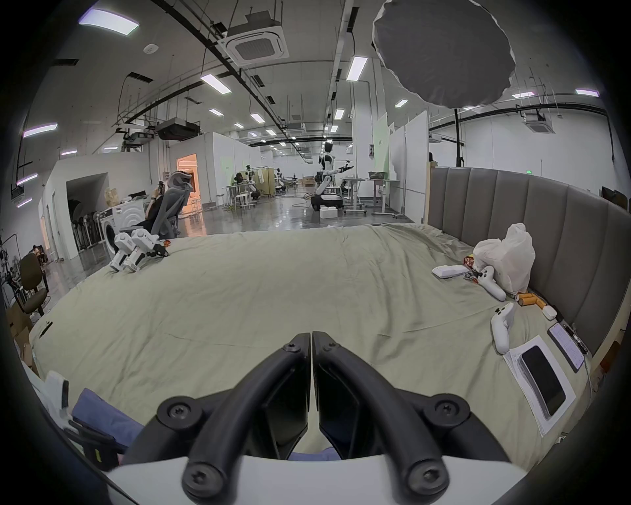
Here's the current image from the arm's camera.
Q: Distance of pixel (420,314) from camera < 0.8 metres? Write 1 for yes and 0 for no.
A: 1
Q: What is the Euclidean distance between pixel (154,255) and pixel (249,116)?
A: 7.561 metres
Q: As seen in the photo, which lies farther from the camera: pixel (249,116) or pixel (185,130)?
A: Pixel (249,116)
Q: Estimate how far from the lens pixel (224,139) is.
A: 5.679 metres
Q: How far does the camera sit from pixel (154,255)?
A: 0.743 metres
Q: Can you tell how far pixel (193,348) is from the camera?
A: 0.277 metres
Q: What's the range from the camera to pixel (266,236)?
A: 0.909 metres
